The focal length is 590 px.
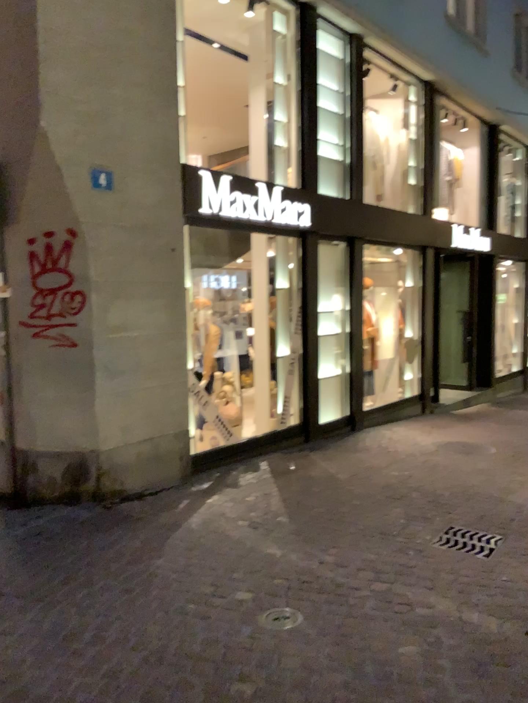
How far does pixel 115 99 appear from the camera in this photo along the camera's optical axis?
458cm

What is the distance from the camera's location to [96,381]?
4.54m

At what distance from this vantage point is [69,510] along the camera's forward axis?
4344 mm

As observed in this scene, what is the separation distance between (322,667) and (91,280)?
316cm

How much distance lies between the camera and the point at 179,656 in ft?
8.15

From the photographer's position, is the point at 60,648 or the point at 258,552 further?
the point at 258,552

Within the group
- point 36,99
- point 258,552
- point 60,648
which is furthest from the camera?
point 36,99

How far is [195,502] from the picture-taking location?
179 inches

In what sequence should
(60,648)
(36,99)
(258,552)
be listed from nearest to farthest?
1. (60,648)
2. (258,552)
3. (36,99)

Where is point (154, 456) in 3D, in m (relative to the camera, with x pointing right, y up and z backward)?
(-0.92, -0.95, -4.98)

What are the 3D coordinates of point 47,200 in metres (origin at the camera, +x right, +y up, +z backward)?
(-1.61, 1.07, -4.37)

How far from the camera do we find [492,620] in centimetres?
281

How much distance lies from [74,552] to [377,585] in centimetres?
181

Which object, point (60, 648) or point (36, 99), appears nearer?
point (60, 648)

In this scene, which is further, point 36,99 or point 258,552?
point 36,99

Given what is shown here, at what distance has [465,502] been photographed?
4.66m

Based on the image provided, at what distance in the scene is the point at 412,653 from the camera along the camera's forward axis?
2.52 metres

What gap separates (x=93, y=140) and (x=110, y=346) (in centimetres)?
158

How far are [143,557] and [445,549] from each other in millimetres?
1882

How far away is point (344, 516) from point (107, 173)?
3.17 metres

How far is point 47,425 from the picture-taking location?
4.62 metres

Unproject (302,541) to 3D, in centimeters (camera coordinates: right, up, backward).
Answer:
(26, -128, -381)

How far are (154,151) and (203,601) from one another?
11.8 feet
